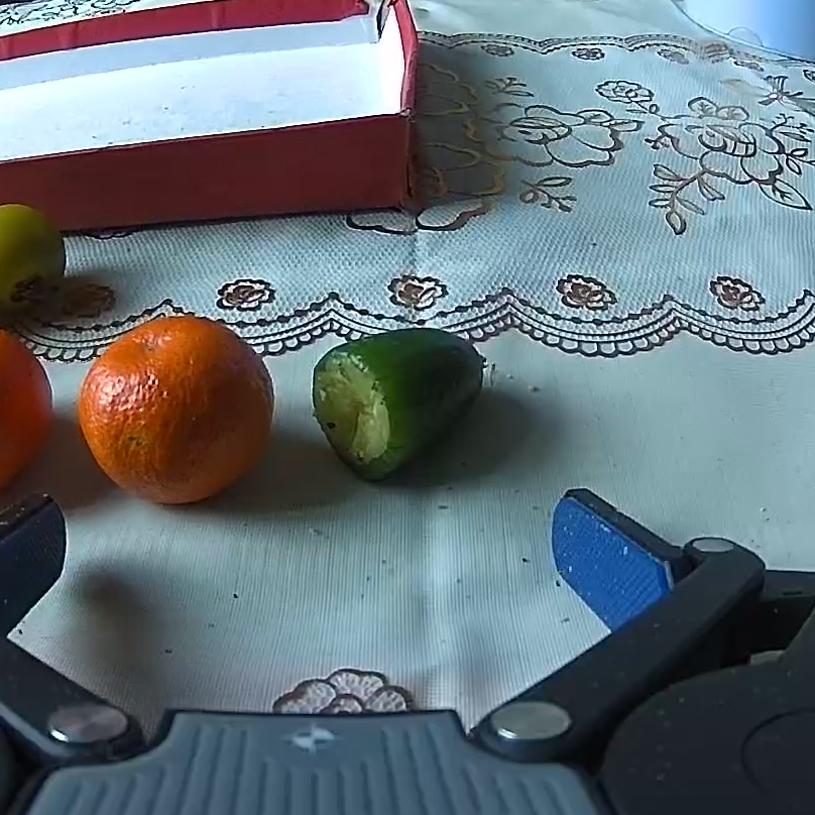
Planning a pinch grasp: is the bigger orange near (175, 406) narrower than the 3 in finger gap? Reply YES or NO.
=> YES.
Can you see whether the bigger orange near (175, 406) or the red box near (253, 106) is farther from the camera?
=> The red box.
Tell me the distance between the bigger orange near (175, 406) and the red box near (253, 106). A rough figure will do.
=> ~23 cm.
